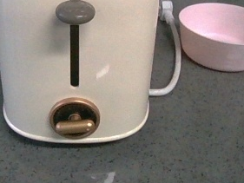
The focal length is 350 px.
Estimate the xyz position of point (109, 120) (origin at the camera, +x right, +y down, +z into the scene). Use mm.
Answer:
(-10, 22, 283)

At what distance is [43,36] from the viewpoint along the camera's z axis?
0.757ft

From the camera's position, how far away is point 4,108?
0.972 ft

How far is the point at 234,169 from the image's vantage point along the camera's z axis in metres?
0.302

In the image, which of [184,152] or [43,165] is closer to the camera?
[43,165]

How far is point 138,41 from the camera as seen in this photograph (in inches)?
9.88

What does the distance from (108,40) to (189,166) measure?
130 millimetres

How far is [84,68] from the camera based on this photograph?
0.819 ft

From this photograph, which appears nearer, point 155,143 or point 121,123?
point 121,123

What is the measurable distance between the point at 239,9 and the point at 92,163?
310 millimetres

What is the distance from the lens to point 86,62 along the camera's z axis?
0.810 ft

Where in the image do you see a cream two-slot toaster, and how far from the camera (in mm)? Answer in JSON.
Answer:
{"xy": [76, 48], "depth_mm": 238}

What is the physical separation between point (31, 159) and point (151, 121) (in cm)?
11.9

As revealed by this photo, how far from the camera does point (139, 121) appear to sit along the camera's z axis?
30.3 cm

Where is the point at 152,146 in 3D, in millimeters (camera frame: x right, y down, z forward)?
(26, 48, 313)

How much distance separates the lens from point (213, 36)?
0.491 metres

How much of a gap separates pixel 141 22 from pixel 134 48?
2.0 cm

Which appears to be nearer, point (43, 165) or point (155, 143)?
point (43, 165)
